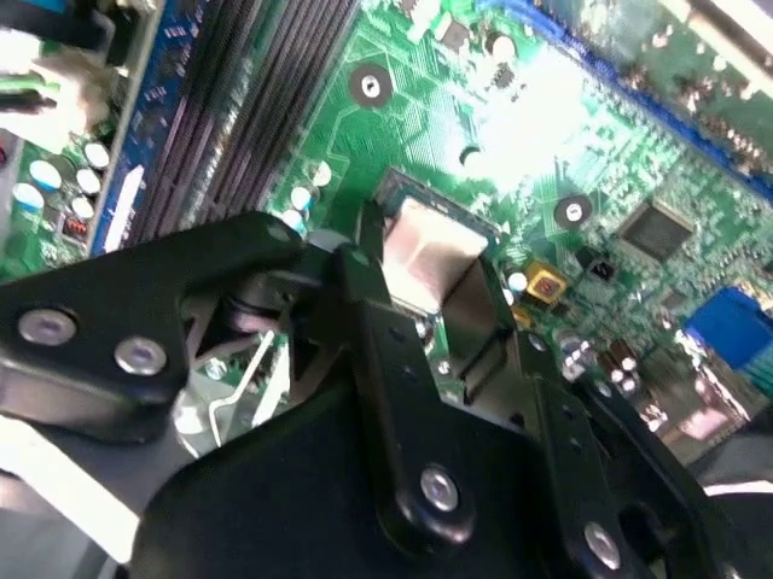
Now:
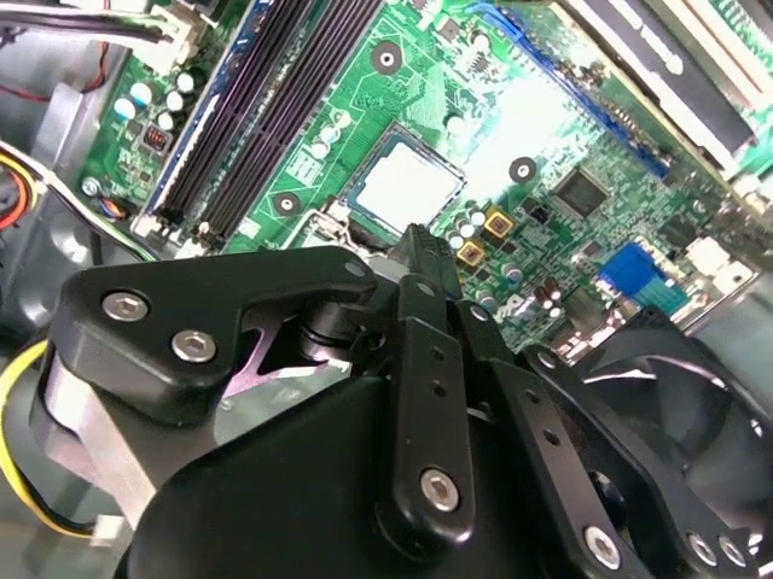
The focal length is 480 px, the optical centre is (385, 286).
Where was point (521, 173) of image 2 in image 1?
[571, 216]
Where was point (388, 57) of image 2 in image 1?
[372, 84]
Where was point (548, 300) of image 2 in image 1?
[618, 371]
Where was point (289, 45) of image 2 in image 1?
[232, 83]
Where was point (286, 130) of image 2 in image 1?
[248, 196]
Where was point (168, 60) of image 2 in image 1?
[62, 130]
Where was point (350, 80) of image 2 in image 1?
[324, 121]
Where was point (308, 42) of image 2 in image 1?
[258, 76]
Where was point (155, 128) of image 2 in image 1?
[73, 215]
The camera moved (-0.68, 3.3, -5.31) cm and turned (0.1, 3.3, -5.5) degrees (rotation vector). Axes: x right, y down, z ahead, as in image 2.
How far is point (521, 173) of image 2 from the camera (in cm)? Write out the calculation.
Match in image 1: (571, 216)
Lens distortion: small
With the camera's turn undone = (571, 216) rotated by (-0.1, -3.3, 5.5) degrees = (546, 235)
Shift in y = 235 − 173 = 62 px
Pixels from centre = 235 − 286 = -51 px
Depth = (focal length × move down − pixels from centre × move ahead) / shift = (480 × 3.3 − (-51) × (-5.31)) / 62 = (1584 − 270.81) / 62 = 1313.19 / 62 = 21.2 cm
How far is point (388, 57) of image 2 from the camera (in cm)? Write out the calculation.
Match in image 1: (372, 84)
Lens distortion: small
With the camera's turn undone = (372, 84) rotated by (-0.1, -3.3, 5.5) degrees = (364, 83)
Shift in y = 83 − 57 = 26 px
Pixels from centre = 83 − 286 = -203 px
Depth = (focal length × move down − pixels from centre × move ahead) / shift = (480 × 3.3 − (-203) × (-5.31)) / 26 = (1584 − 1077.93) / 26 = 506.07 / 26 = 19.5 cm
